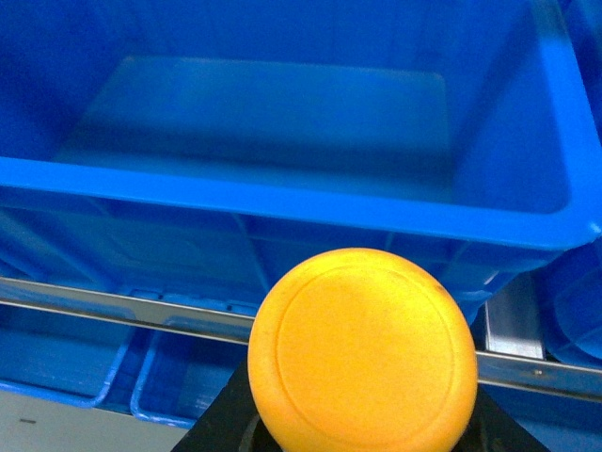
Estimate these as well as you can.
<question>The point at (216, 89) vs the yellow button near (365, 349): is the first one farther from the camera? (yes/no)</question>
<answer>yes</answer>
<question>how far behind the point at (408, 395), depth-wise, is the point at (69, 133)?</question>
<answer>about 13.5 in</answer>
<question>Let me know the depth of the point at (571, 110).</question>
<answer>about 6.5 in</answer>
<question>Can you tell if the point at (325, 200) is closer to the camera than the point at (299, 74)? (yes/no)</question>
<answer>yes</answer>
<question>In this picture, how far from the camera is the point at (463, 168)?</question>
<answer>about 12.8 in</answer>
